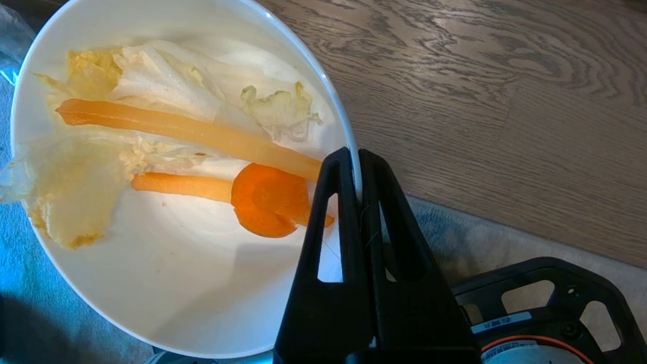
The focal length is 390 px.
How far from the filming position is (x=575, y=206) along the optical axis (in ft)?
2.297

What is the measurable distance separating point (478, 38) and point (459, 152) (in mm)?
204

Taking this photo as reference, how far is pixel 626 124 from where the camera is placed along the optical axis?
654 mm

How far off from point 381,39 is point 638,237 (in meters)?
0.587

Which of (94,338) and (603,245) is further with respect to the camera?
(94,338)

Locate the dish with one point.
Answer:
(177, 294)

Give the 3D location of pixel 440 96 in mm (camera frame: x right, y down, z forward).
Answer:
(214, -157, 706)

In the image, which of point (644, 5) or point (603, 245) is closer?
point (644, 5)

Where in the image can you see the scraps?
(177, 149)

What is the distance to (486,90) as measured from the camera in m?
0.687

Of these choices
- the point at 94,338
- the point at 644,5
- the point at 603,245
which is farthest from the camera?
the point at 94,338

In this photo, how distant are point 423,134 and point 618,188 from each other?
35.3 centimetres

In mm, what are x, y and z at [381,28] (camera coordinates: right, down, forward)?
(104, -282, 700)

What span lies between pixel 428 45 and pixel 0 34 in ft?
2.160

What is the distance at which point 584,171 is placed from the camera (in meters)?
0.684

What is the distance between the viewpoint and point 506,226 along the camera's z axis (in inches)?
28.85

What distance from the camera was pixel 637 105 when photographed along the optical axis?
2.113ft

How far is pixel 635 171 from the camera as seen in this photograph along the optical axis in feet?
2.188

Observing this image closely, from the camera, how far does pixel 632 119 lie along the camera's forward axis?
0.650 m
